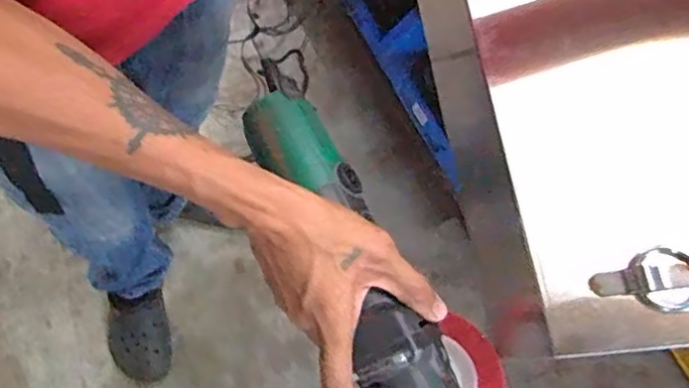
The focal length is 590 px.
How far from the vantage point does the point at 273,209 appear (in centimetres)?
36.3

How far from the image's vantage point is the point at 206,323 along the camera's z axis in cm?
112.5

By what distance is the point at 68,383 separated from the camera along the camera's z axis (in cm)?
107.6

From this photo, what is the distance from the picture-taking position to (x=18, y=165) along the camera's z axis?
1.757 ft

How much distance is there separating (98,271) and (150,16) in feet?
1.912

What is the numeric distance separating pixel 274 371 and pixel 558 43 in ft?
2.875

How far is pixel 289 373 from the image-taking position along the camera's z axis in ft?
3.657

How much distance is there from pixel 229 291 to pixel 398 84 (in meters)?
0.512

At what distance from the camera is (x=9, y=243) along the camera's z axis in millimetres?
1127

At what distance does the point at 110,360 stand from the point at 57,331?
121 millimetres

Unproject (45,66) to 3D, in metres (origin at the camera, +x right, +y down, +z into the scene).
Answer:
(-0.168, -0.071, 0.306)

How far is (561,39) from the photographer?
1.311ft

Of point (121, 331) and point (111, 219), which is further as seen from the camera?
point (121, 331)

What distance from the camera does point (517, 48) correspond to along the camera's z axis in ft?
1.323

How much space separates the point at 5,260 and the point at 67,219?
591mm

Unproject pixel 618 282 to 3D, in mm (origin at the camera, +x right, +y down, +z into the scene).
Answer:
(152, 48, 361)

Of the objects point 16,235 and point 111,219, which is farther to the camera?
point 16,235

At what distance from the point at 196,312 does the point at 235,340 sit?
0.093m

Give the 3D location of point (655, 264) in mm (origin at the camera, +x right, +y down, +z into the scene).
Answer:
(169, 37, 353)

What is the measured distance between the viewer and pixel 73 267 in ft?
3.711
